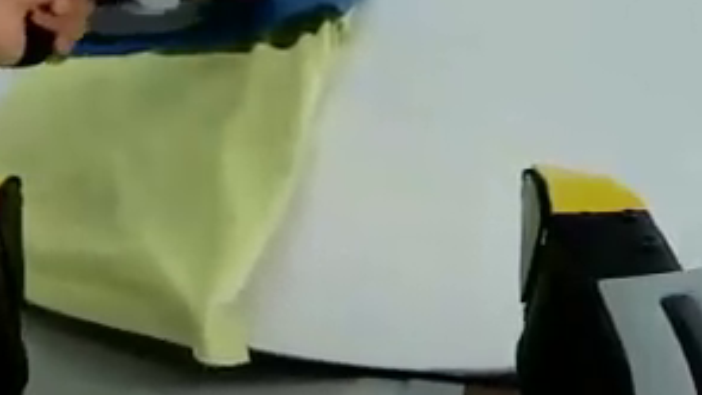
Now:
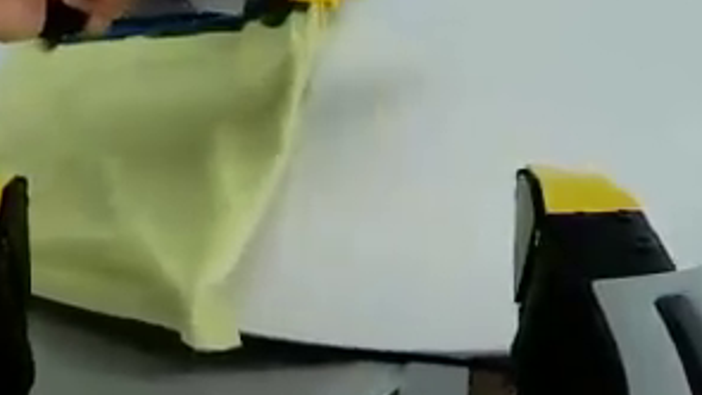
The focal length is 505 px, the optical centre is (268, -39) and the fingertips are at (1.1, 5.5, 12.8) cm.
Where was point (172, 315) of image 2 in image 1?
[183, 330]
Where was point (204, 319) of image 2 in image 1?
[214, 334]
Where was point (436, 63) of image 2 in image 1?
[444, 81]
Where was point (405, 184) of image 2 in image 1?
[412, 203]
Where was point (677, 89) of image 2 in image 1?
[678, 111]
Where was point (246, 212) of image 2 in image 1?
[255, 231]
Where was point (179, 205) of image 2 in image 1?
[187, 221]
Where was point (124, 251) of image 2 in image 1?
[133, 265]
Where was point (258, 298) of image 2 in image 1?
[268, 315]
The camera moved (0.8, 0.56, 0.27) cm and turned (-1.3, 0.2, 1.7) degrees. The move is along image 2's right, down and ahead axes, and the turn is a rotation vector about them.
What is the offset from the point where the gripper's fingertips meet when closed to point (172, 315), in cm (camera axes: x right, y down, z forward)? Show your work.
In image 1: (183, 330)
Lens distortion: too large to triangulate
Estimated depth: about 19.2 cm
Right of the camera: about -4.5 cm
Down from the camera: about 16.6 cm
From the fingertips = (right, down, depth) - fingertips = (-4.5, 16.6, 19.2) - (1.1, 5.5, 12.8) = (-5.6, 11.1, 6.4) cm
Would closing now pinch that exact spot? no
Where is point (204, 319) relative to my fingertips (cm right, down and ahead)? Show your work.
In image 1: (214, 334)
Lens distortion: too large to triangulate
Estimated depth: about 18.4 cm
Right of the camera: about -2.9 cm
Down from the camera: about 16.1 cm
From the fingertips = (right, down, depth) - fingertips = (-2.9, 16.1, 18.4) - (1.1, 5.5, 12.8) = (-4.0, 10.6, 5.6) cm
Would closing now pinch that exact spot? no
